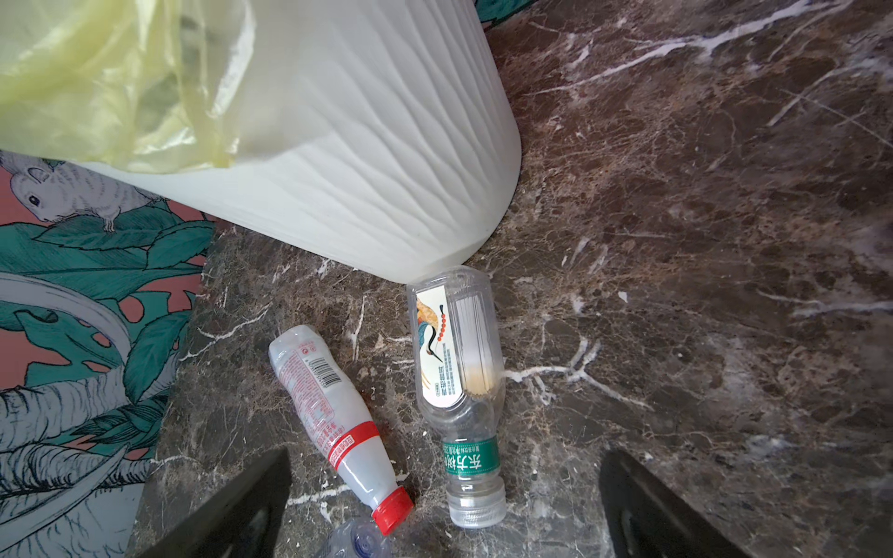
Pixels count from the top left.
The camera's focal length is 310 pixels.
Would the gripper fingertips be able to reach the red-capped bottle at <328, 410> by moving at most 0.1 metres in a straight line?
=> no
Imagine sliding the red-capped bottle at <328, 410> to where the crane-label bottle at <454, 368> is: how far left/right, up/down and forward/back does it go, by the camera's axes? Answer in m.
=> right: 0.108 metres, up: 0.051 metres, back: 0.065 metres
